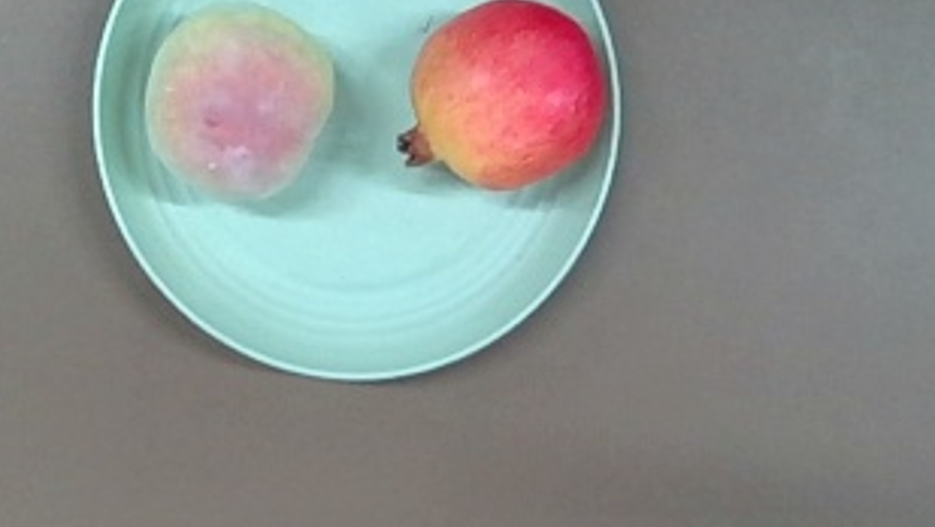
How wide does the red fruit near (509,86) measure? That'd be about 78 millimetres.
